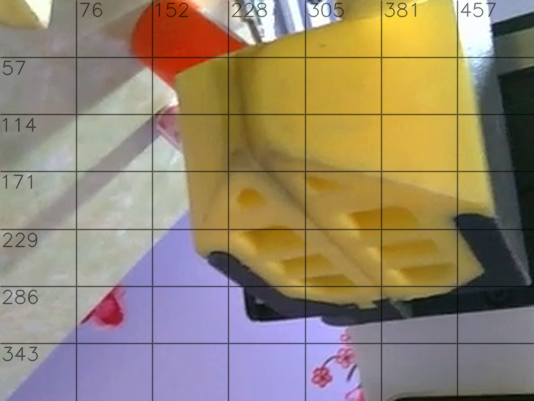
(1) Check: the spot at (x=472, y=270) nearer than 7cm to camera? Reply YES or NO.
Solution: NO
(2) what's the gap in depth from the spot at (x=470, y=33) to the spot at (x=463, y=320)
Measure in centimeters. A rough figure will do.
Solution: 4cm
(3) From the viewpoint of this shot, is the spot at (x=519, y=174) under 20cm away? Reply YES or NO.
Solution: YES
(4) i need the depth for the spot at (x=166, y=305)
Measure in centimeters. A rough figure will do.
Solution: 73cm
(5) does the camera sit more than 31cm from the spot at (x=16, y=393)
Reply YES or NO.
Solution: YES
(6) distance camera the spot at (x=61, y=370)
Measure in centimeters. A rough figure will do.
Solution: 73cm
